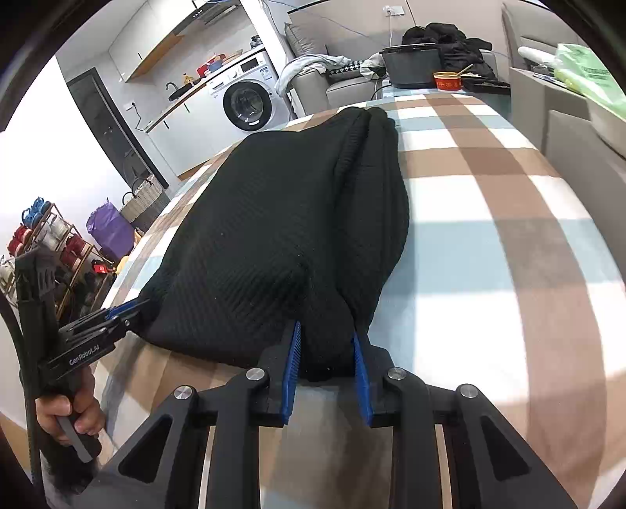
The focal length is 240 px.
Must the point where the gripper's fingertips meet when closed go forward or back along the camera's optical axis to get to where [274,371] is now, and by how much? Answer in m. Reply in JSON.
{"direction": "back", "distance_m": 0.054}

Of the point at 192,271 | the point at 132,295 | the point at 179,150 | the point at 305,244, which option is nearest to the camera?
the point at 305,244

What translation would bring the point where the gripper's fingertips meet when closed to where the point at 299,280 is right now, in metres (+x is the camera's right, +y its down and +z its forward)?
(-0.014, -0.031, 0.002)

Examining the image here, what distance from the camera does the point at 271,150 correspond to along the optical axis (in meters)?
0.280

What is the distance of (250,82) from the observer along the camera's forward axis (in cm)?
144.9

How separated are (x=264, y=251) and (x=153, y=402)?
16.6cm

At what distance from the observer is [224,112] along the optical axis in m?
1.801

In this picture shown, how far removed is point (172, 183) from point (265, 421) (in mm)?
3514

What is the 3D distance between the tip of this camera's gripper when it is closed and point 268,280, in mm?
46

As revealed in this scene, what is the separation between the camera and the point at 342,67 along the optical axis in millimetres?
1324

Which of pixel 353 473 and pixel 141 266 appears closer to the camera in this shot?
pixel 353 473

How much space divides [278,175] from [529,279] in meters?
0.237

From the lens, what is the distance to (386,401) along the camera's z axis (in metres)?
0.064

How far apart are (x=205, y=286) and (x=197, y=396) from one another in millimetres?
122

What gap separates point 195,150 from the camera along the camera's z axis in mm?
2274

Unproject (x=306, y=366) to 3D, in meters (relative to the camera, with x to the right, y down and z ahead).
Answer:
(-0.008, 0.047, 0.113)

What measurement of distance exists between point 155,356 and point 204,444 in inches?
6.92

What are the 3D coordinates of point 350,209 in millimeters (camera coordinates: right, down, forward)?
(19, -44, 166)

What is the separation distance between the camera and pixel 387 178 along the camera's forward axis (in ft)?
0.587

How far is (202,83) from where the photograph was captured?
1557mm

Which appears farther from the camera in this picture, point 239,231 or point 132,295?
point 132,295

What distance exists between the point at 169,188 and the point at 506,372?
355.1 cm

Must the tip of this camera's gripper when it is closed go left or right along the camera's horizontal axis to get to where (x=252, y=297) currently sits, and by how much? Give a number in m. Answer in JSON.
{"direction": "left", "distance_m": 0.044}

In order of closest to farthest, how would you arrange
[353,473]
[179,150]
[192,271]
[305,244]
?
[353,473]
[305,244]
[192,271]
[179,150]

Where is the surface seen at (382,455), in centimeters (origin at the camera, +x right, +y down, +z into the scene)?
(2.9, 8.8, 8.9)

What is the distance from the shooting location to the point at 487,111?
9.97 inches

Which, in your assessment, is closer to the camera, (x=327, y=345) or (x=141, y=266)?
(x=327, y=345)
